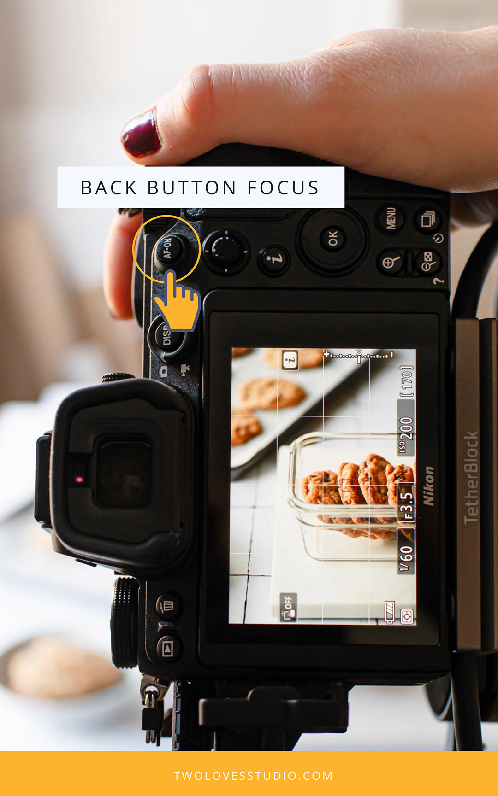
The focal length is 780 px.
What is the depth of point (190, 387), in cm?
19.4
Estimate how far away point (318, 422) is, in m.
0.188
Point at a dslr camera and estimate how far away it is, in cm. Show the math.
Pixel: (293, 469)
Edges: (269, 746), (322, 163)
Size in pixels = √((322 - 269)² + (746 - 163)²) = 585 px
Actual size ≈ 14.2 cm
Depth = focal length · actual size / size in pixels = 780 · 14.2 / 585 = 18.9 cm
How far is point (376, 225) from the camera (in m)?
0.196
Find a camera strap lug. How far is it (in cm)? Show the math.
Pixel: (153, 708)
Edges: (152, 677), (153, 743)
Size in pixels = √((153 - 152)² + (743 - 677)²) = 66 px
Actual size ≈ 1.7 cm
Depth = focal length · actual size / size in pixels = 780 · 1.7 / 66 = 20.1 cm
